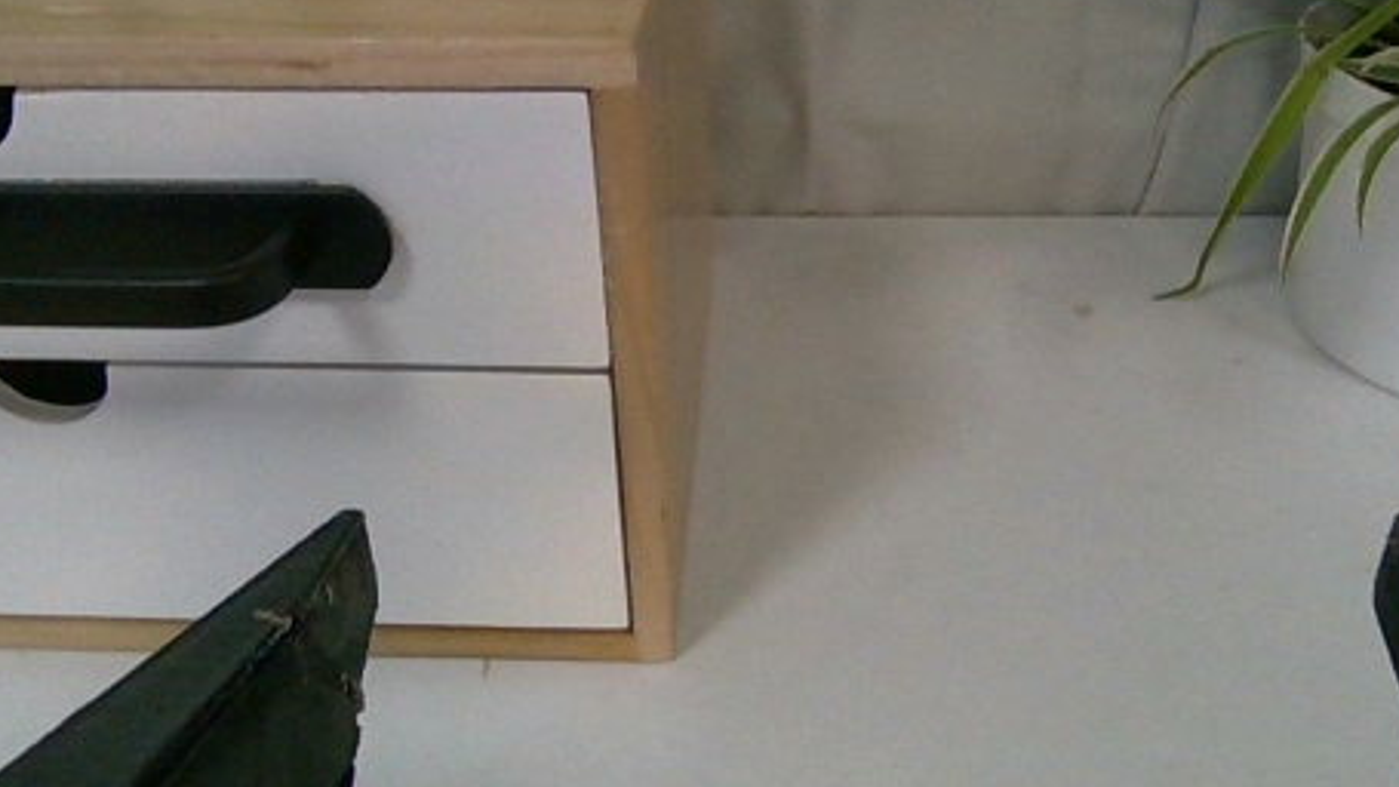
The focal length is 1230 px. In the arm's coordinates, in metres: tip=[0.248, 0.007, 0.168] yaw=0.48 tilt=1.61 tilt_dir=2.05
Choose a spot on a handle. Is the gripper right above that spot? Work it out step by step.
Handle: pixel (59, 253)
Going straight down, the gripper lands: below the image
Error right in the image ~ -0.176 m
Error up in the image ~ 0.180 m
Image right, in the arm's axes = (cos(yaw), sin(yaw)) = (cos(0.48), sin(0.48)) = (0.887, 0.462)
Image up, in the arm's axes = (-sin(yaw), cos(yaw)) = (-0.462, 0.887)
Move = error right * image right + error up * image up = -0.176 * (0.887, 0.462) + 0.180 * (-0.462, 0.887) = (-0.239, 0.078) m
New position = tip + move = (0.248, 0.007) + (-0.239, 0.078) = (0.009, 0.085) m
Length of the move = sqrt((-0.239)**2 + 0.078**2) = 0.251 m
Lined up (within 0.02 m)? 0.251 >= 0.02, so no
